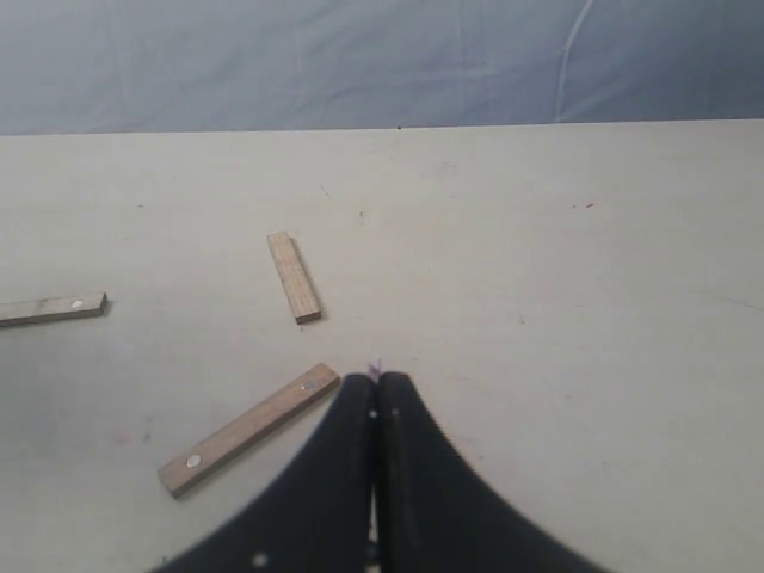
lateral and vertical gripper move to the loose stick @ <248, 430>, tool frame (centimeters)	left by 7 and down by 13
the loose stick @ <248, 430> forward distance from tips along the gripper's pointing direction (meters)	0.18
